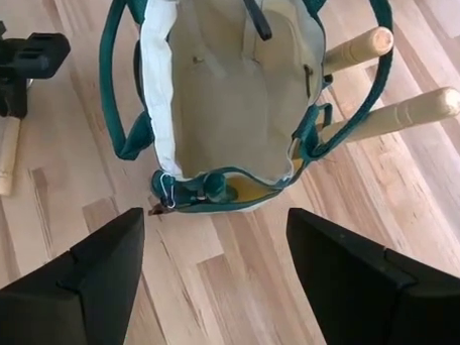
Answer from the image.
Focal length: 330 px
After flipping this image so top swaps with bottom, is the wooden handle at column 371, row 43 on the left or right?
Right.
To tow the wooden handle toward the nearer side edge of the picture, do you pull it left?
No.
